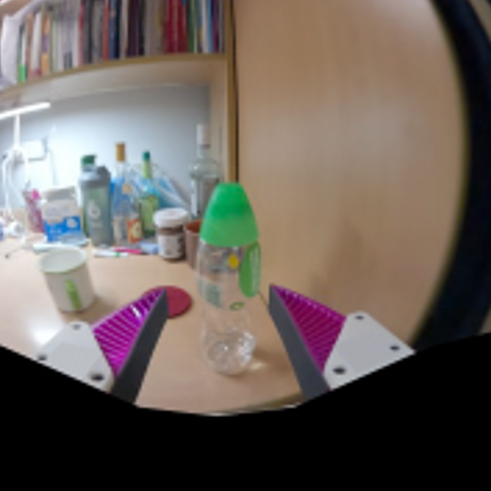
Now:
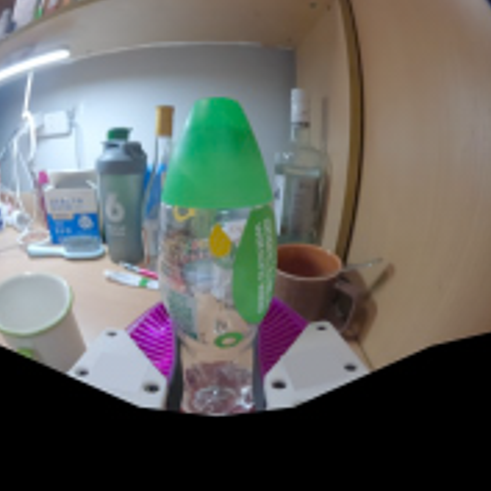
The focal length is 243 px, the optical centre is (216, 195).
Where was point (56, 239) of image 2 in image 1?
[51, 238]
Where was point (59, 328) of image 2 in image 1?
[84, 266]
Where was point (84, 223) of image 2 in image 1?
[71, 223]
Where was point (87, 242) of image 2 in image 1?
[74, 236]
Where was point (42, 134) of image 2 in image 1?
[23, 159]
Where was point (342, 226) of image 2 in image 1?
hidden
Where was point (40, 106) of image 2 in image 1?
[17, 136]
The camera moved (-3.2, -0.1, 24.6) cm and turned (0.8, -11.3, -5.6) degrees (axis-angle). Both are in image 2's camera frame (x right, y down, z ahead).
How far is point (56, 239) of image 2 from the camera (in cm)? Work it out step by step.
Match in image 1: (51, 238)
Lens distortion: too large to triangulate
Estimated depth: about 44.4 cm
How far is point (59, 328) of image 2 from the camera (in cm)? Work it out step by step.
Match in image 1: (84, 266)
Lens distortion: too large to triangulate
Estimated depth: about 14.1 cm
